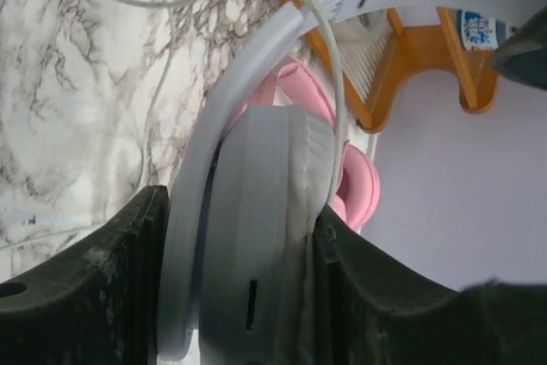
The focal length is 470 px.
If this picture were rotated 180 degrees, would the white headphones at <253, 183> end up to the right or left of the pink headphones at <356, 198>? Right
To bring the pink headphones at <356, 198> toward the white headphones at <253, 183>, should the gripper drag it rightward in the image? No
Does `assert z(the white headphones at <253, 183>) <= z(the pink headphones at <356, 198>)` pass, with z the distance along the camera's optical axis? Yes
